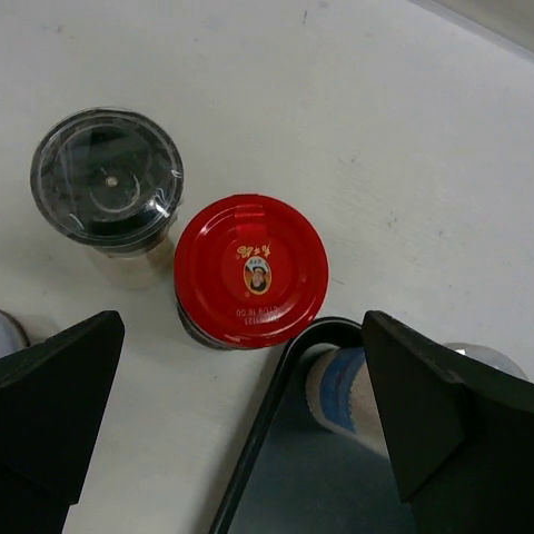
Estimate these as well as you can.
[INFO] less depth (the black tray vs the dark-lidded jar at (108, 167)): dark-lidded jar
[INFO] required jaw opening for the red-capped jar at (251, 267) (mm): 65
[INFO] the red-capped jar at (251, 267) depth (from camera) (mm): 181
